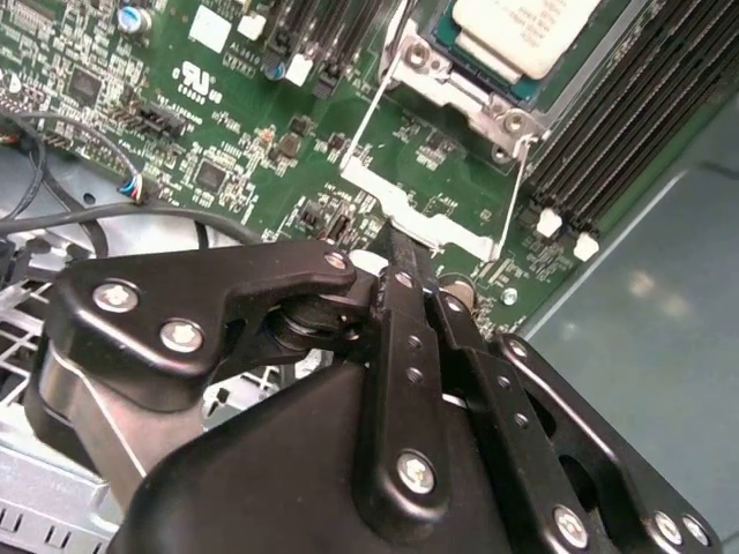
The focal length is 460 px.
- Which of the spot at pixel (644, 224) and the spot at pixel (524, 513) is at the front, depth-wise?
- the spot at pixel (524, 513)
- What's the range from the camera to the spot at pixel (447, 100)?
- 17 cm
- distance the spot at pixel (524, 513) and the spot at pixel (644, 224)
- 17 cm
